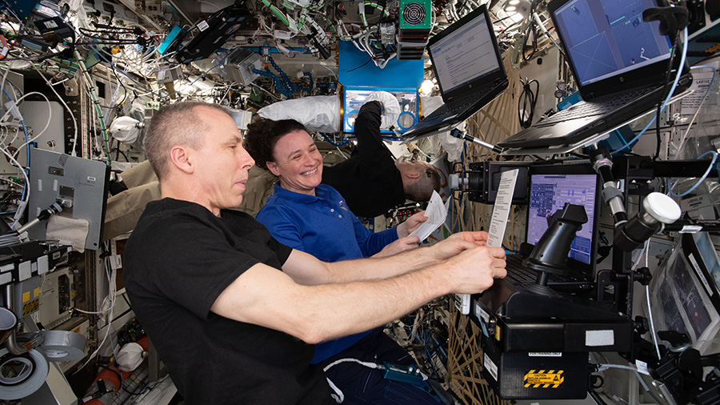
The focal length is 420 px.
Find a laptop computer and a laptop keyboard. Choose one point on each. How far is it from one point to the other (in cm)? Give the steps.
Laptop computer: pixel (462, 72), depth ≈ 142.5 cm
Laptop keyboard: pixel (594, 106), depth ≈ 89.8 cm
Offset in the image plane ≈ 27.9 cm
Depth offset = 142.5 - 89.8 = 52.7 cm
Distance = √(offset in the image plane² + depth offset²) = √(27.9² + 52.7²) = 59.6 cm
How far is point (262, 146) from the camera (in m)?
1.53
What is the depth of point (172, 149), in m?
0.89
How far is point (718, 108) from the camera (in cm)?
87.5
